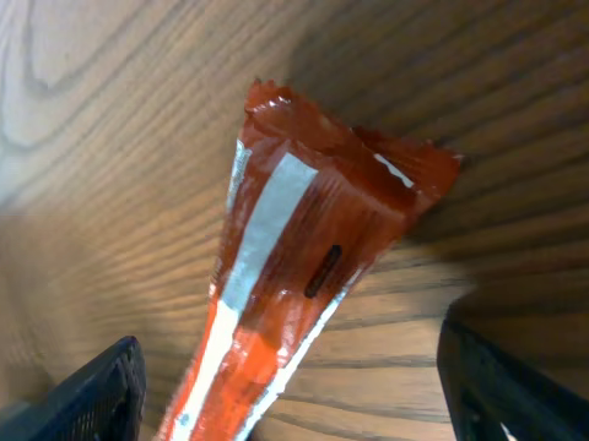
Next: depth of pixel (214,245) minus depth of pixel (387,97). [metres]
The distance from the camera to pixel (214,245) exceeds that to pixel (387,97) by 0.053 m.

Can you tell how far pixel (269,341) is from the camera (metres)?
From the lens, pixel (269,341) is about 0.101 m away.

Depth estimate for pixel (334,183), please. [metres]
By my estimate, pixel (334,183) is 0.078 m from the camera.

